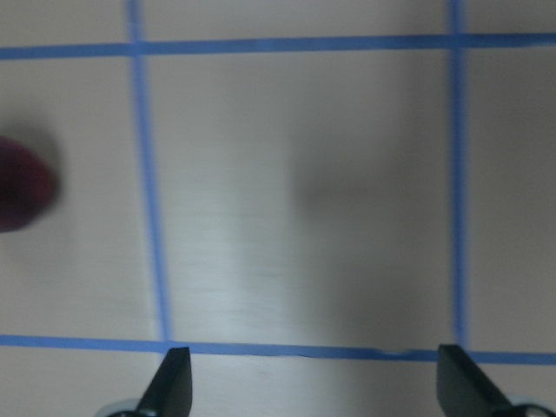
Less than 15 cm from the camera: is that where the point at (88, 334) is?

No

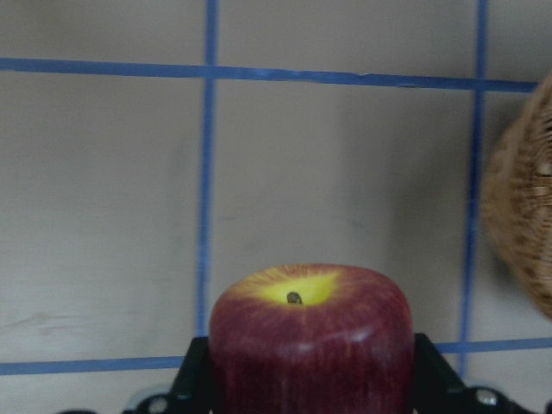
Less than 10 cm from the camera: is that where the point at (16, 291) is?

No

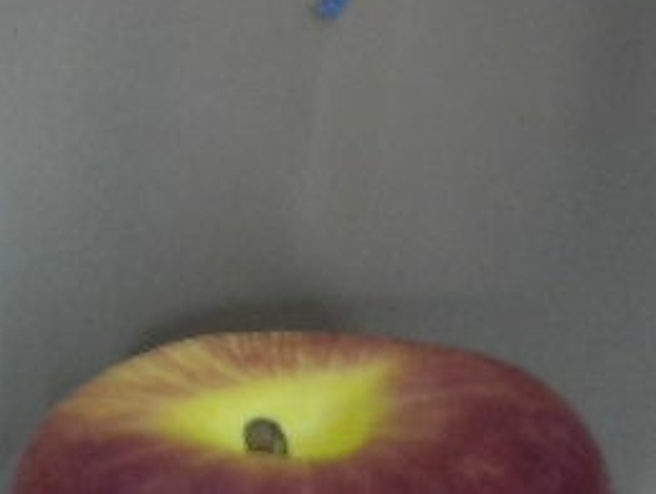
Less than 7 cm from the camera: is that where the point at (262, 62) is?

No

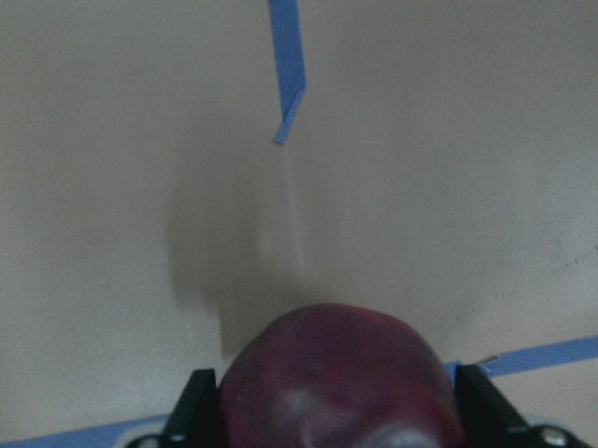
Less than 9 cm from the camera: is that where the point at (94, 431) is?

No

